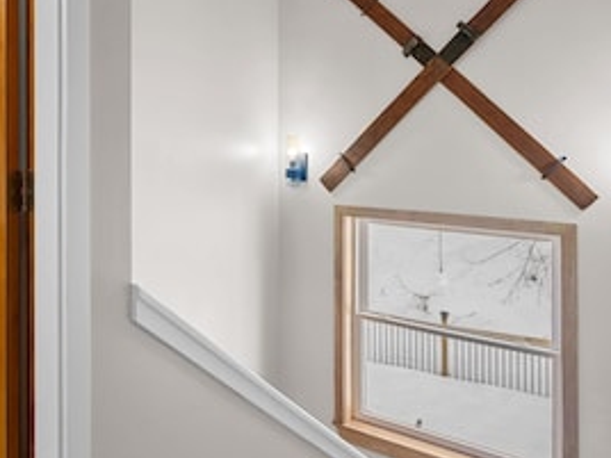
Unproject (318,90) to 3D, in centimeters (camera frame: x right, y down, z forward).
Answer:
(6, -94, 442)

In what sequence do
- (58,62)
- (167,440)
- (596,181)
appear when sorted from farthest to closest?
(596,181), (167,440), (58,62)

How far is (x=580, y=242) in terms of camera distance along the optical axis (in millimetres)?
3823

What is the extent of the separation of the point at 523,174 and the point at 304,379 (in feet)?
6.38

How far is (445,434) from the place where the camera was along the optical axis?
441cm

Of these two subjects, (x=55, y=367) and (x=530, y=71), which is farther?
(x=530, y=71)

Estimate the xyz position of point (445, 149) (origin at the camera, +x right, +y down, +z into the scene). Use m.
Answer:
(0.79, -0.48, 4.06)

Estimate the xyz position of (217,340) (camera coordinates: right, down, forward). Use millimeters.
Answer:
(-569, 690, 4091)

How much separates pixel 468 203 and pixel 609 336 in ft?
3.14

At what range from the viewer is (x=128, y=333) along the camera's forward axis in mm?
1418

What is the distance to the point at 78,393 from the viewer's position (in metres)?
1.28

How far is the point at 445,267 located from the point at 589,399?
3.35 feet

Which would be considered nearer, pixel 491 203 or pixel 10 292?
pixel 10 292

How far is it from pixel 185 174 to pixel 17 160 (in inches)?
97.9

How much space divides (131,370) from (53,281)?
0.98 ft

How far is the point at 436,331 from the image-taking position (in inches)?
173

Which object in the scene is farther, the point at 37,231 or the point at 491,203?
the point at 491,203

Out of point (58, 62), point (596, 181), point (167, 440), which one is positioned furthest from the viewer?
point (596, 181)

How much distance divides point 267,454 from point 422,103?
271 centimetres

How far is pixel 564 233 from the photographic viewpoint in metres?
3.84

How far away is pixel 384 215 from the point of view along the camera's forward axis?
4266 millimetres

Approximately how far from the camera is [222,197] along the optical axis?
4.07m

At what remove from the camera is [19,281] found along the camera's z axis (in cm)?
128
